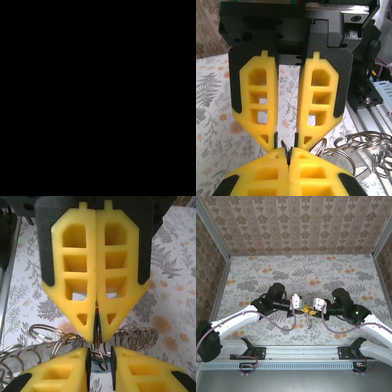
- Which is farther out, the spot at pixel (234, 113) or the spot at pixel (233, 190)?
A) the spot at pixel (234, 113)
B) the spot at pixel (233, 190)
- A) the spot at pixel (234, 113)
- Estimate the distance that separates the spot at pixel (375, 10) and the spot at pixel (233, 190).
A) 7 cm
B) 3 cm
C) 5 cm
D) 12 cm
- D) 12 cm
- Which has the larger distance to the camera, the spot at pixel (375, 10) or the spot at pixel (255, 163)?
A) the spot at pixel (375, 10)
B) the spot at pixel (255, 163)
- A) the spot at pixel (375, 10)
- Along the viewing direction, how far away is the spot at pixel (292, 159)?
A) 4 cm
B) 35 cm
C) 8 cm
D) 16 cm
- C) 8 cm
